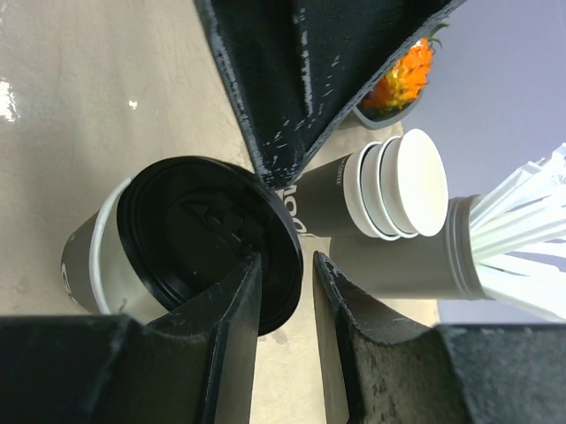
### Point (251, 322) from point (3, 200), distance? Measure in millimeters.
Roughly 182 millimeters.

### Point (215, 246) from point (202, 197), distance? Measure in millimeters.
Roughly 24 millimeters.

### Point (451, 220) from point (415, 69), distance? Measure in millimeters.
Roughly 207 millimeters.

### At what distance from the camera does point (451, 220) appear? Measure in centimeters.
Roughly 32.1 centimeters.

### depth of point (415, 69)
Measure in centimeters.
Roughly 41.9 centimeters.

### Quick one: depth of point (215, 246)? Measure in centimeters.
Roughly 16.1 centimeters.

